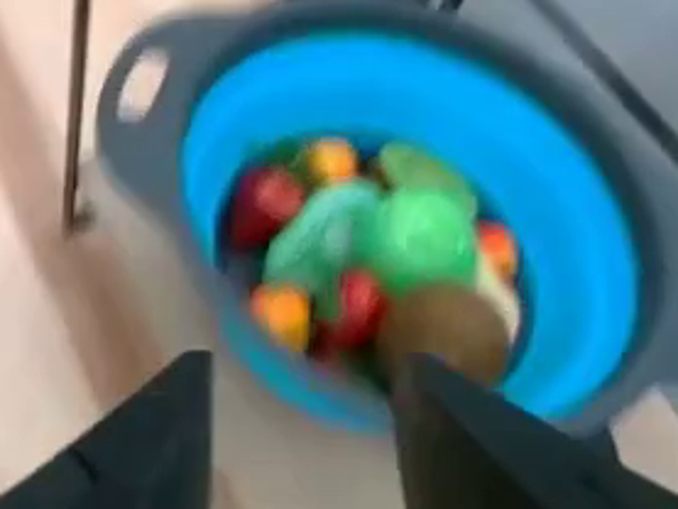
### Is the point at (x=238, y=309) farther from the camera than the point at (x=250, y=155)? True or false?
False.

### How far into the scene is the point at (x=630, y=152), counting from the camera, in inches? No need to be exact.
13

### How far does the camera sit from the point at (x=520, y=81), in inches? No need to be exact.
14

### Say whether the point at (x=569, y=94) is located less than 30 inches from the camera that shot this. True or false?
True.

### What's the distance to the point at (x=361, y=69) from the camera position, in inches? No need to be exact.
14

